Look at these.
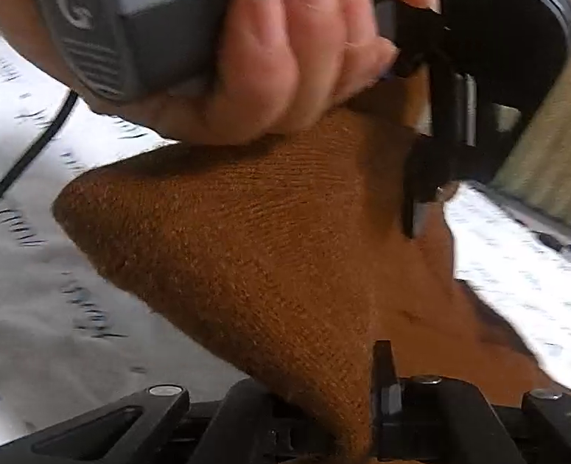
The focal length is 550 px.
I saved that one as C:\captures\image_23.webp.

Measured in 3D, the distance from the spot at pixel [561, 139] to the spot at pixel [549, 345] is 92.9cm.
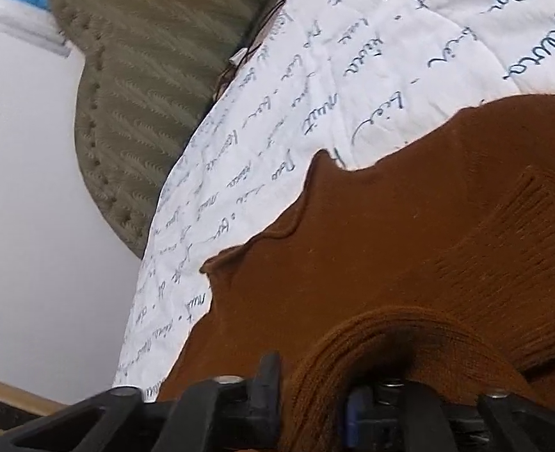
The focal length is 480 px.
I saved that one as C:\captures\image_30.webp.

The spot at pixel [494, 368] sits 10.3cm from the camera.
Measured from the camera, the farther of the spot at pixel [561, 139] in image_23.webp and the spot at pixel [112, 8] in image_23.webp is the spot at pixel [561, 139] in image_23.webp.
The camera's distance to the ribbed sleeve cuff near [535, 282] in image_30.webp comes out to 12.5cm.
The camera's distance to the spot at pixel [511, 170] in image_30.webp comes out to 15.7cm.
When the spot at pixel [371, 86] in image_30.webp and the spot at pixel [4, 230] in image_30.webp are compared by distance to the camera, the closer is the spot at pixel [371, 86] in image_30.webp.
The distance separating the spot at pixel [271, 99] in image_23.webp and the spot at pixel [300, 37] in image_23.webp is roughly 1.5cm.
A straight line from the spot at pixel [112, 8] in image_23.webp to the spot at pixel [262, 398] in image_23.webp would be 7.2cm long.
